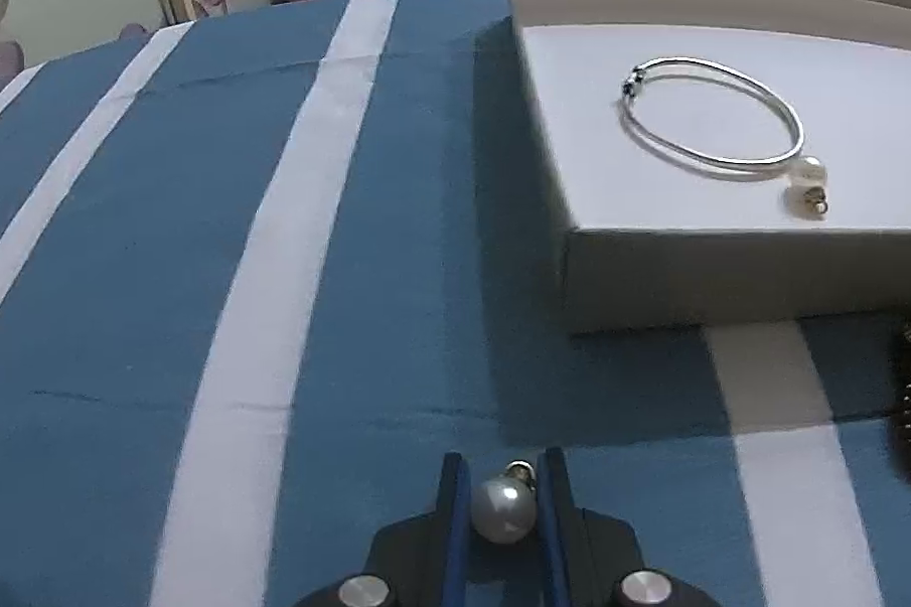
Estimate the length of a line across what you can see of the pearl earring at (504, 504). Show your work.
Physical span ≈ 1.5 cm
Opposite edges: (504, 470), (504, 545)
Apparent span = 545 - 470 = 75 px
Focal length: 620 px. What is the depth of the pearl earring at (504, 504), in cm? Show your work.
Depth = focal length · physical span / apparent span = 620 · 1.5 / 75 = 12.4 cm
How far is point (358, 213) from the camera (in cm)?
18.6
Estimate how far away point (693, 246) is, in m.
0.13
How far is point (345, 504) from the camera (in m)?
0.13
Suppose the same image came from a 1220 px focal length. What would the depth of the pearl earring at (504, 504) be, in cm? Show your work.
Depth = focal length · physical span / apparent span = 1220 · 1.5 / 75 = 24.4 cm
